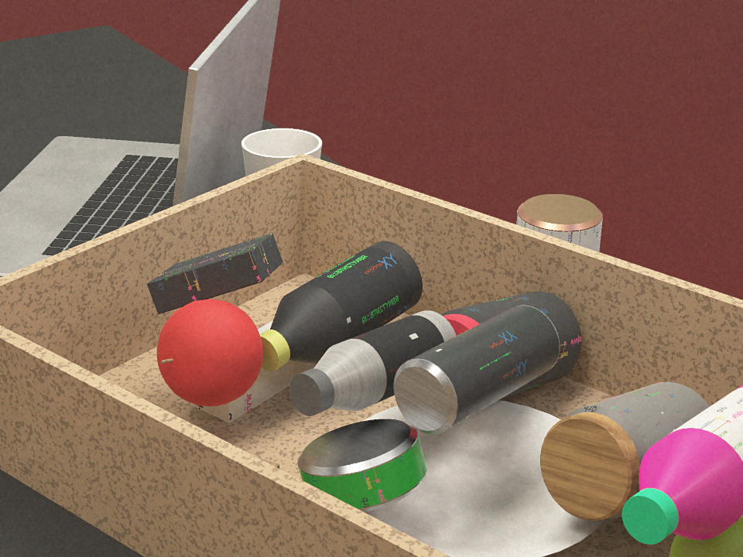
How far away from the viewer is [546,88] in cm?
397.0

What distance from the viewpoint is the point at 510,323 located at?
967 millimetres

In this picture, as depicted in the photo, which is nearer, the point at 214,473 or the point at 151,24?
the point at 214,473

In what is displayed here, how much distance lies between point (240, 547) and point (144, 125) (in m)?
0.91

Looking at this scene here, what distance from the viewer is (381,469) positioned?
2.963 feet

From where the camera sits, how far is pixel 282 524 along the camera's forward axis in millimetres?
824

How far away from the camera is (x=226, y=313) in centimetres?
101.7

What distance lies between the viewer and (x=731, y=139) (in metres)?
3.62

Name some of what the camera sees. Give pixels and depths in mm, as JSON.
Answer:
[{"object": "can", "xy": [365, 463], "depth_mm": 903}, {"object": "bottle", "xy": [367, 364], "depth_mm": 948}]

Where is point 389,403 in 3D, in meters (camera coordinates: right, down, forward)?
(0.015, 0.101, 1.114)

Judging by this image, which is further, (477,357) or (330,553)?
(477,357)

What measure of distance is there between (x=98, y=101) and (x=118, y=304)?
67.8 centimetres

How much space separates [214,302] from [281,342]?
0.07m

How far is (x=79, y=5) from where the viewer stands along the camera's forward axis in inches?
183.52

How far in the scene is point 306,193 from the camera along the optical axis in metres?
1.28

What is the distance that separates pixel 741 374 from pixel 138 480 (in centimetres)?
45.8

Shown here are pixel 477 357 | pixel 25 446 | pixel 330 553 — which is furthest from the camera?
pixel 25 446

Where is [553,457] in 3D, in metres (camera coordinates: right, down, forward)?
(0.122, 0.120, 0.917)
